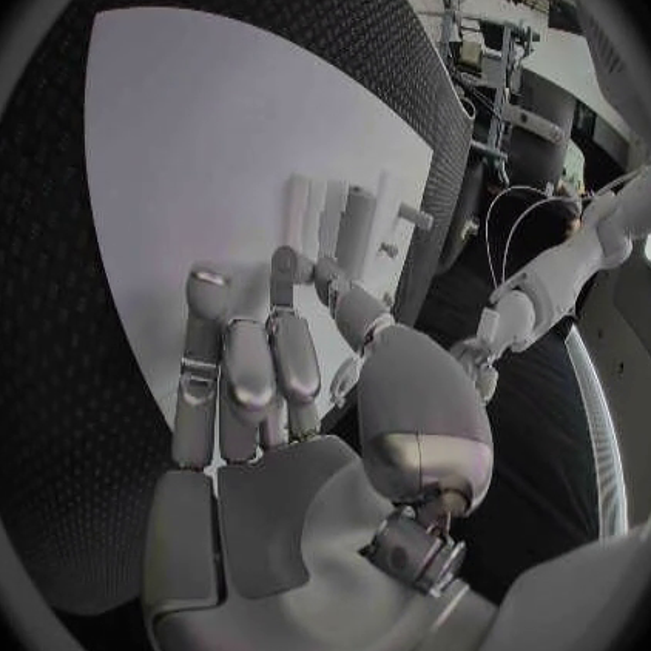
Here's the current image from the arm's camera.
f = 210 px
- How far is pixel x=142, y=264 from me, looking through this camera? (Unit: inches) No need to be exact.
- About 3 inches
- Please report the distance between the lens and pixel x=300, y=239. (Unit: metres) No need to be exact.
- About 0.15 metres
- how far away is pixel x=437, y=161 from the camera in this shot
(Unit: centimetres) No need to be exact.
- About 29 centimetres
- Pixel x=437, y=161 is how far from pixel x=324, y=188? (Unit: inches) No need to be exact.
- About 12 inches
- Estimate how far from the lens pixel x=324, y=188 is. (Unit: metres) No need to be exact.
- About 0.14 metres
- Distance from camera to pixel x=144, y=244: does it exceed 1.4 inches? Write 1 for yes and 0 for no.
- 1
